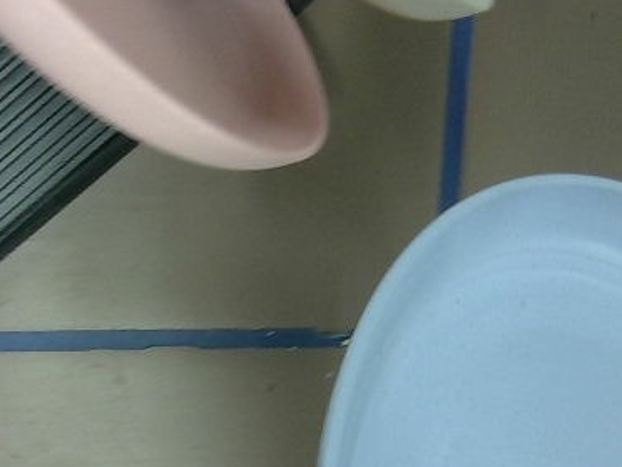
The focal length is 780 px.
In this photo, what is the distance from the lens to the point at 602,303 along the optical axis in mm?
195

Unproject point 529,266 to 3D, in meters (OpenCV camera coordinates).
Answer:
(0.052, 0.008, 0.188)

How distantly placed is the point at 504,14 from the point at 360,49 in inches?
2.71

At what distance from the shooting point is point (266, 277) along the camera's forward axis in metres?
0.373

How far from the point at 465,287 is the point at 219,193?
0.199m

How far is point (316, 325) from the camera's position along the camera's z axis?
0.381 meters

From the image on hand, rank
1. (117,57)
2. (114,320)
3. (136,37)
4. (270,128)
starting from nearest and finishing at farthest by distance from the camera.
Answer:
(117,57), (136,37), (270,128), (114,320)

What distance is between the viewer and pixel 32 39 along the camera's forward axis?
0.171 m

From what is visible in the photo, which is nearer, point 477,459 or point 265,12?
point 477,459

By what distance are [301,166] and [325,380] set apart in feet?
0.352

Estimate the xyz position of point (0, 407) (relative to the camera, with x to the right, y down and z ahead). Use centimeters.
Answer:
(-15.0, 8.4, 36.4)

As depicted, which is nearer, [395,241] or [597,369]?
[597,369]

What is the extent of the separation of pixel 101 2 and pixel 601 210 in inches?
5.52

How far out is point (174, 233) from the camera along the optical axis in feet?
1.192

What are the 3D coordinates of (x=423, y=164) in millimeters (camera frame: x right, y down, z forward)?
(53, -33, 376)

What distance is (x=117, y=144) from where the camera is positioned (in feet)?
1.108

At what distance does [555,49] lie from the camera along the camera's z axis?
37.6 cm

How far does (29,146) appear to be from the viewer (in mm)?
331

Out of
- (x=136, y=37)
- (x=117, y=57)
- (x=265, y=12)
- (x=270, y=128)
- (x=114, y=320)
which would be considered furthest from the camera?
(x=114, y=320)

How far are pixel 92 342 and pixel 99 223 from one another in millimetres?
58

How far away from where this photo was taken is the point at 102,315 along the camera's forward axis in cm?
36.4

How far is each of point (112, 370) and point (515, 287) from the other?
0.782 ft
